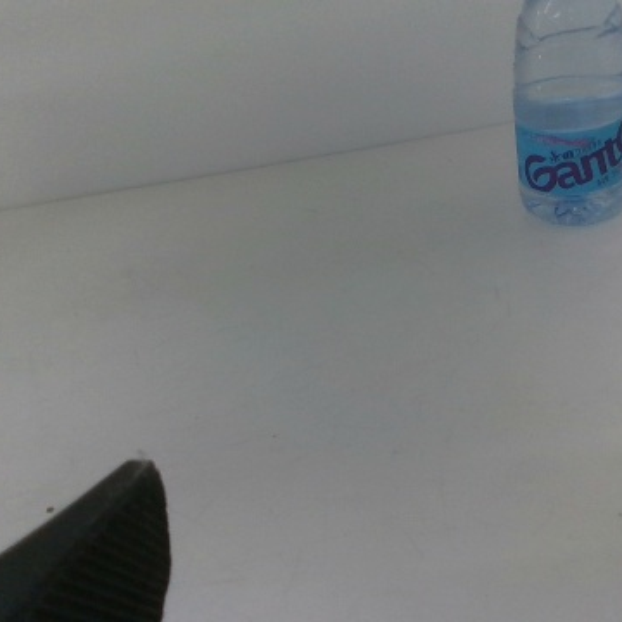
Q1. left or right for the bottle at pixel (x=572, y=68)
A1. Right

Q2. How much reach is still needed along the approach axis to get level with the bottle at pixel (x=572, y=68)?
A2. 33.5 centimeters

